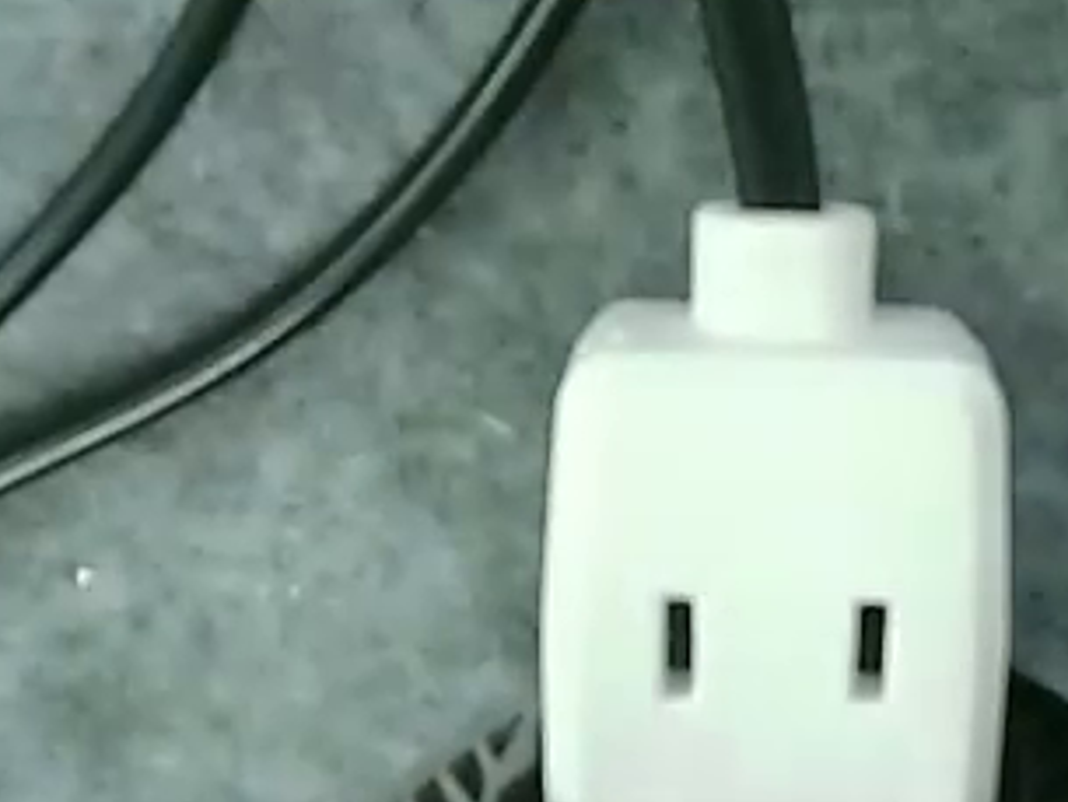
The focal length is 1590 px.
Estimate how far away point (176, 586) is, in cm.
12.0
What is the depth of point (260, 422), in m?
0.114
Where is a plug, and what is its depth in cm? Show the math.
Pixel: (779, 450)
Endpoints: (545, 620), (1007, 632)
Apparent span = √((1007 − 545)² + (632 − 620)²) = 462 px
Real span ≈ 2.9 cm
Depth = focal length × real span / apparent span = 1590 × 2.9 / 462 = 10.0 cm
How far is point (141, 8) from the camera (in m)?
0.102
